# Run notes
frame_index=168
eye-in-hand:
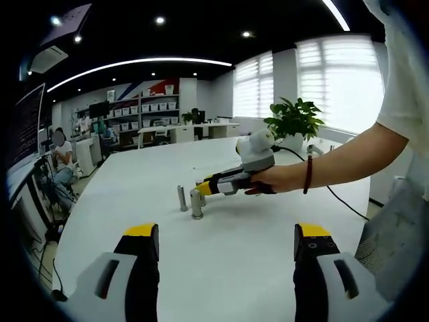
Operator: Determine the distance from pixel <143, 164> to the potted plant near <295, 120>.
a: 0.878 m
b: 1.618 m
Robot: a
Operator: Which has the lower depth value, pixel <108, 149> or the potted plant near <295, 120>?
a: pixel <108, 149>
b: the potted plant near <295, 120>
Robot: b
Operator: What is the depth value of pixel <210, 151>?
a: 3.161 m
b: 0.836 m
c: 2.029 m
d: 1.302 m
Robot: b
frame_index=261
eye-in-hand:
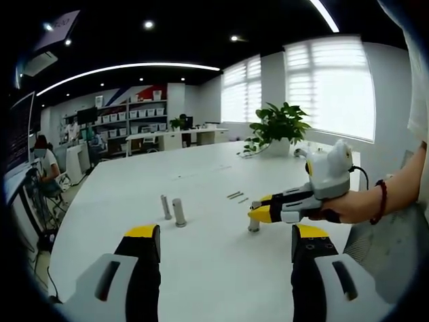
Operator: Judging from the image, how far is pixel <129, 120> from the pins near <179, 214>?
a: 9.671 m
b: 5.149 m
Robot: b
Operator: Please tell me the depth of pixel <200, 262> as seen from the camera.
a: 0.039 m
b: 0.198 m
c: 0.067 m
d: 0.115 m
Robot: b
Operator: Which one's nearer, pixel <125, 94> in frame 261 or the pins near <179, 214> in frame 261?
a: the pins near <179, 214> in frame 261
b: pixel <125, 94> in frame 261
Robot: a
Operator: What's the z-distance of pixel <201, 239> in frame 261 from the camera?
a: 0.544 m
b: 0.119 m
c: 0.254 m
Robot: c
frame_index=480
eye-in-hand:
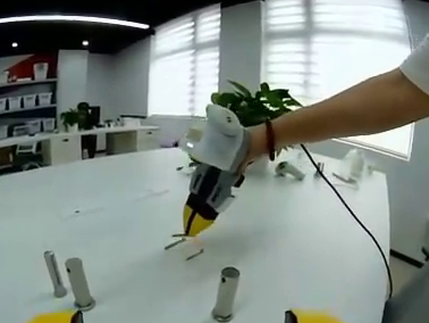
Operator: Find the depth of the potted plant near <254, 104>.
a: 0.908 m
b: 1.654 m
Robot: a
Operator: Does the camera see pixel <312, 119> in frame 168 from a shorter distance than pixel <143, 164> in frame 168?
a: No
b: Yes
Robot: a
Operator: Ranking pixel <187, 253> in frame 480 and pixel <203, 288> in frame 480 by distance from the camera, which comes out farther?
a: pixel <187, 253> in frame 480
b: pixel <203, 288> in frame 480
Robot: a
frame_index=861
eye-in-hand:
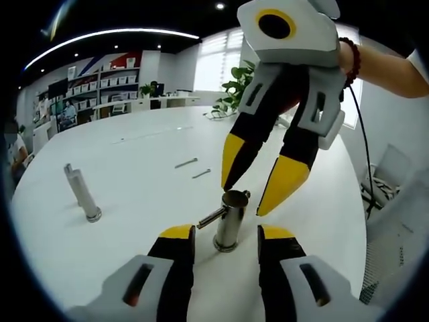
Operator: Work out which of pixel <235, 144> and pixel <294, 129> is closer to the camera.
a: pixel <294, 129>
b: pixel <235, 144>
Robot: a
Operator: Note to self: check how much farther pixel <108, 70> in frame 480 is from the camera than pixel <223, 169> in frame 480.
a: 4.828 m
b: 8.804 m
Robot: a
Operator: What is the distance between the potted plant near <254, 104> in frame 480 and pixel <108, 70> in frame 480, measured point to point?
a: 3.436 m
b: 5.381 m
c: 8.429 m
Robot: b
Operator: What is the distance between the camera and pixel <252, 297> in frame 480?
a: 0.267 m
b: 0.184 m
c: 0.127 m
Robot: a
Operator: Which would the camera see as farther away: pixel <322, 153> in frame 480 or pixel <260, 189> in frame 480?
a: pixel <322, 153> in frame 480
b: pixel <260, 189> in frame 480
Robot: a
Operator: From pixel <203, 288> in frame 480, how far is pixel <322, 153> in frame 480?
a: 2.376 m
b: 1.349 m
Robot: a
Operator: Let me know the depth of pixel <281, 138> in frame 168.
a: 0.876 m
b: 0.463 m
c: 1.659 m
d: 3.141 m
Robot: a
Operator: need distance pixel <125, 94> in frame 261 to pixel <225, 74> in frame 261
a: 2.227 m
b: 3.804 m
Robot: b
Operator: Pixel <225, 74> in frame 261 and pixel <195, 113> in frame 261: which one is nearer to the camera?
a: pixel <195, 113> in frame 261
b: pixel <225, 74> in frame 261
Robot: b
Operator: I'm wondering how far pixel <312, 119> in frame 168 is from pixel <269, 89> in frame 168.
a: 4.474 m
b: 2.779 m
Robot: b
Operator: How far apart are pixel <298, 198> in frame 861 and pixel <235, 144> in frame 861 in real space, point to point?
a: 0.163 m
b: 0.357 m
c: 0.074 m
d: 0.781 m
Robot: a
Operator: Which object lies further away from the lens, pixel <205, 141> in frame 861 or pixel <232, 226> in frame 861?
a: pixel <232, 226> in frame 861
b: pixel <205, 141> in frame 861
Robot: b
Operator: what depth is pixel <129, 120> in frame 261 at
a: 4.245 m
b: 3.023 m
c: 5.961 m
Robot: a
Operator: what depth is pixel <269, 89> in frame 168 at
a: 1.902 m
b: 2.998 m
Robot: b
